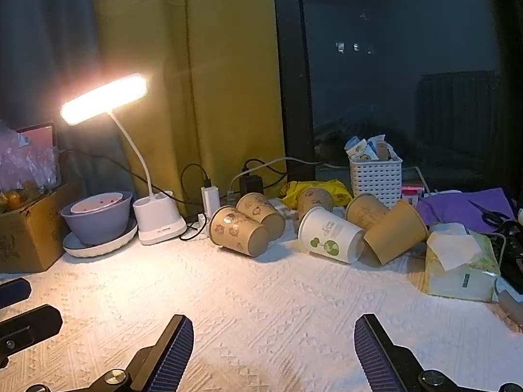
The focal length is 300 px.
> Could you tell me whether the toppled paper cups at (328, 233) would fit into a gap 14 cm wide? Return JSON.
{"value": true}
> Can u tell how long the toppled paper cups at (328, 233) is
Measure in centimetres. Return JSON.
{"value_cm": 10}
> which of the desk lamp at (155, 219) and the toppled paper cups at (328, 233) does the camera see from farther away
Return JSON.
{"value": "desk lamp"}
